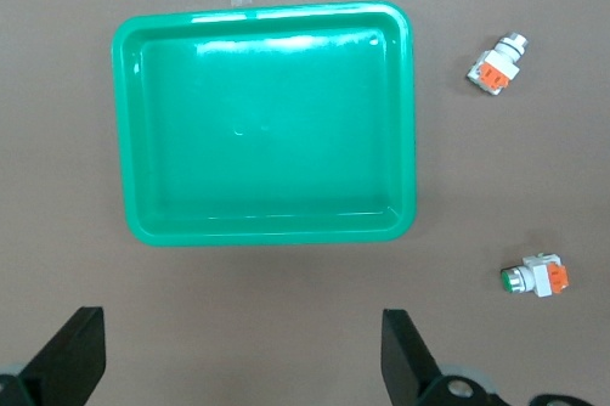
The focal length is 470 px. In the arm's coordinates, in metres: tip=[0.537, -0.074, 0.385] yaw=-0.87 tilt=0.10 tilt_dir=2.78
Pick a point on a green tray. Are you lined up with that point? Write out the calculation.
Green tray: pixel (266, 118)
Where the gripper would land: (295, 148)
Offset right in the picture ≈ -0.033 m
Offset up in the picture ≈ 0.036 m
Picture right, in the arm's axes = (cos(yaw), sin(yaw)) = (cos(-0.87), sin(-0.87)) = (0.645, -0.764)
Picture up, in the arm's axes = (-sin(yaw), cos(yaw)) = (0.764, 0.645)
Move = offset right × picture right + offset up × picture up = -0.033 × (0.645, -0.764) + 0.036 × (0.764, 0.645) = (0.006, 0.048) m
Goal = tip + move = (0.537, -0.074) + (0.006, 0.048) = (0.543, -0.026) m
Length of the move = √(0.006² + 0.048²) = 0.048 m
Lined up (within 0.02 m)? 0.048 ≥ 0.02, so no
